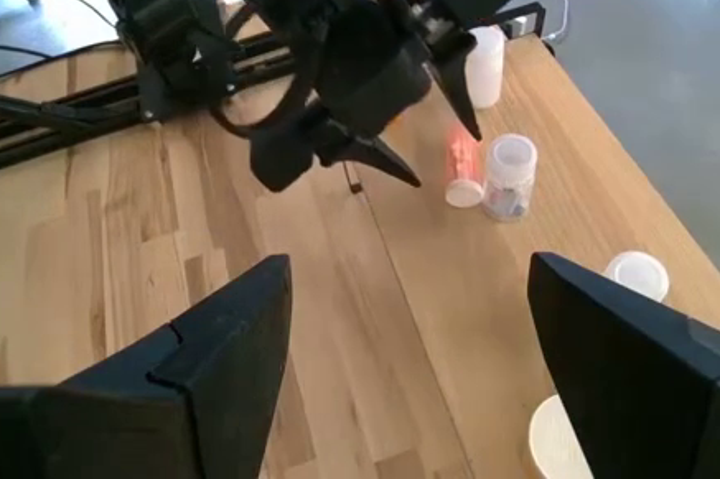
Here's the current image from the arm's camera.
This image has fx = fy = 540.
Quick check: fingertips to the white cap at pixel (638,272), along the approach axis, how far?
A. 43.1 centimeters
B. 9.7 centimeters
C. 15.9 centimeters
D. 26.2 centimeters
C
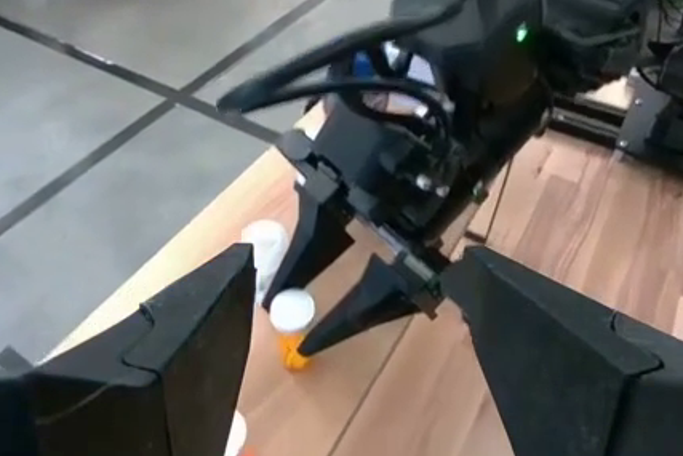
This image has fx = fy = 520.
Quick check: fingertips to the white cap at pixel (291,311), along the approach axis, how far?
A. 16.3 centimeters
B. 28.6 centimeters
A
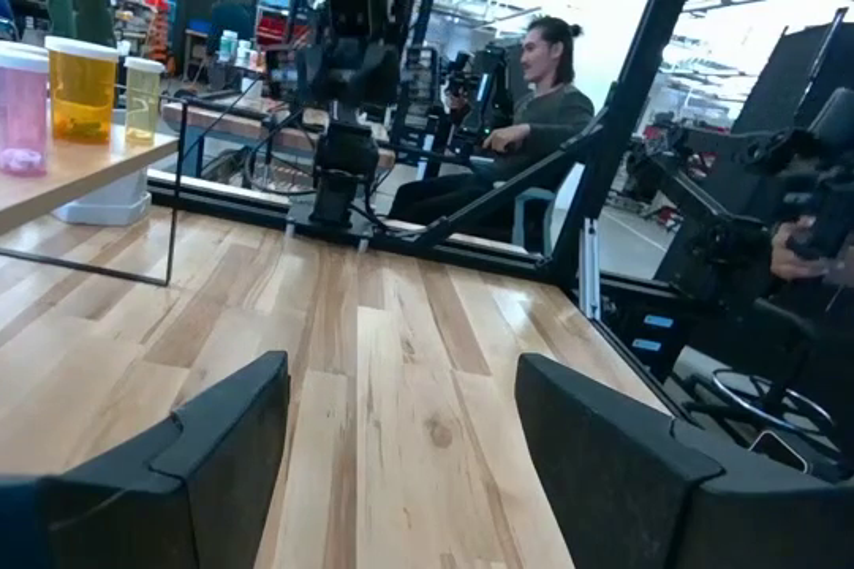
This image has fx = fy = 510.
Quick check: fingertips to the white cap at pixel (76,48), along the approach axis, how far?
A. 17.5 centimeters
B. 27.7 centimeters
B
